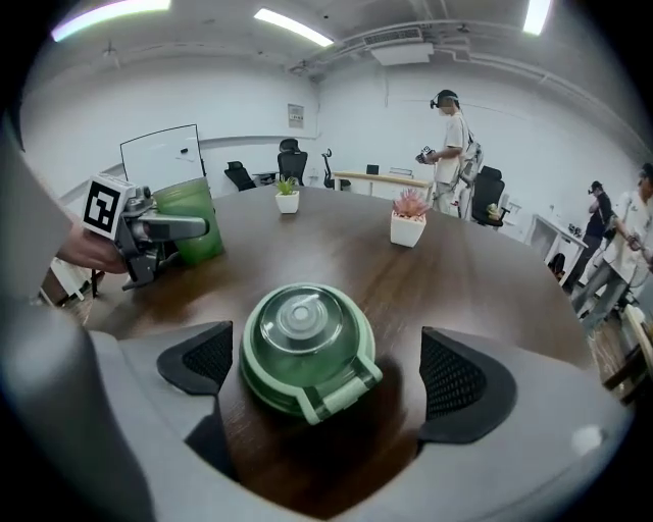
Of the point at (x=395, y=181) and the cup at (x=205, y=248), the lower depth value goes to the cup at (x=205, y=248).
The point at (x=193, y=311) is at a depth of 12.9 centimeters.
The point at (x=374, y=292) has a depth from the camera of 15.7 centimeters.
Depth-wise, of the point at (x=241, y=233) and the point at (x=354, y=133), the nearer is the point at (x=241, y=233).
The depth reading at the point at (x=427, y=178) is 241.3 centimeters.
